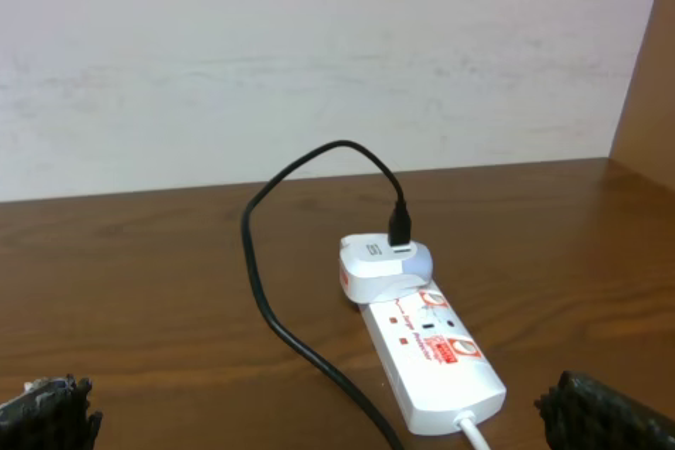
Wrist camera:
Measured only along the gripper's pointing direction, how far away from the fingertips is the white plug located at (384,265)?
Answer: 9.3 in along the approach axis.
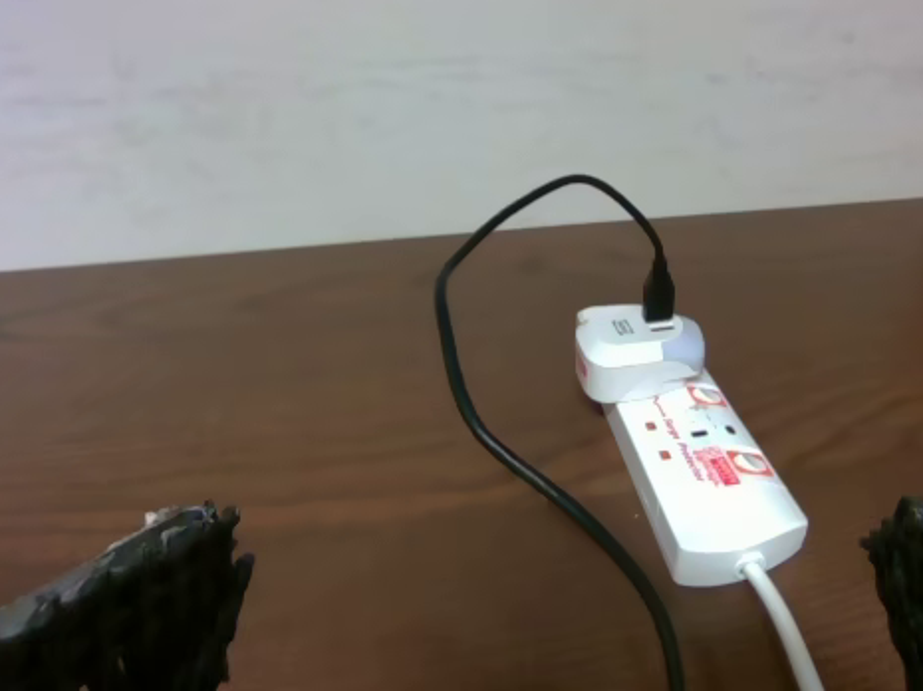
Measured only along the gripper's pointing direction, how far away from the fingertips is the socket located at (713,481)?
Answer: 6.6 in along the approach axis.
